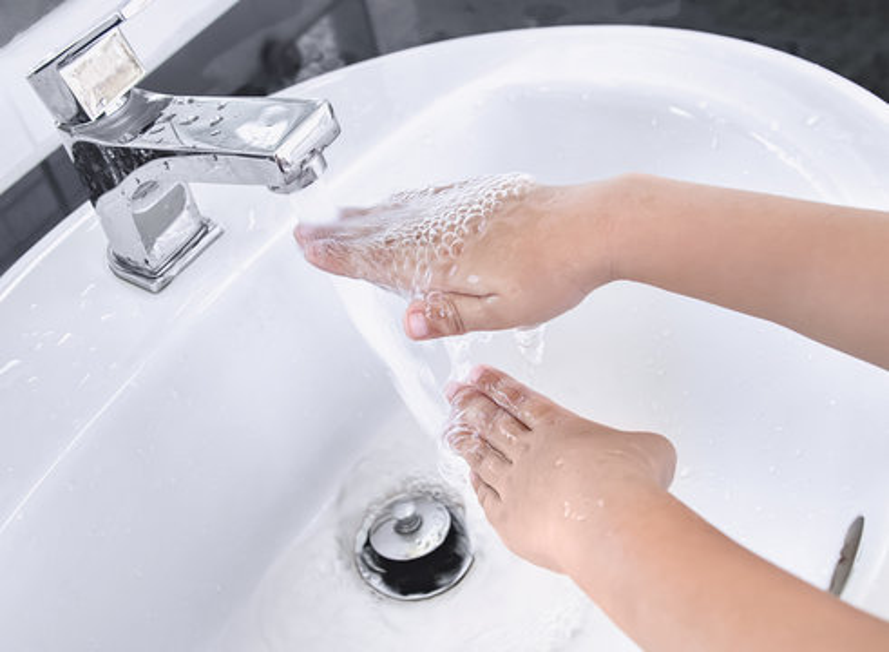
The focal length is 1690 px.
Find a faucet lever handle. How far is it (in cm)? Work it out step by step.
Pixel: (89, 75)
Opposite edges: (47, 105), (129, 44)
Apparent size = √((129 - 47)² + (105 - 44)²) = 102 px
Real size ≈ 4.4 cm
Depth = focal length · real size / apparent size = 1690 · 4.4 / 102 = 72.9 cm
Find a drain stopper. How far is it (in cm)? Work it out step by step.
Pixel: (413, 547)
Opposite edges: (357, 562), (466, 535)
Apparent size = √((466 - 357)² + (562 - 535)²) = 112 px
Real size ≈ 5.8 cm
Depth = focal length · real size / apparent size = 1690 · 5.8 / 112 = 87.5 cm
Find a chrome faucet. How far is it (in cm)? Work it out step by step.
Pixel: (167, 149)
Opposite edges: (29, 80), (312, 182)
Apparent size = √((312 - 29)² + (182 - 80)²) = 301 px
Real size ≈ 13.5 cm
Depth = focal length · real size / apparent size = 1690 · 13.5 / 301 = 75.8 cm
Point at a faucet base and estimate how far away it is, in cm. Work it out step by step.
Pixel: (171, 265)
Opposite edges: (124, 279), (223, 230)
Apparent size = √((223 - 124)² + (279 - 230)²) = 110 px
Real size ≈ 5.5 cm
Depth = focal length · real size / apparent size = 1690 · 5.5 / 110 = 84.5 cm
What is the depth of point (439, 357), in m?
0.909
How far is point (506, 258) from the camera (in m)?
0.825
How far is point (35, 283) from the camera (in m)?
0.835
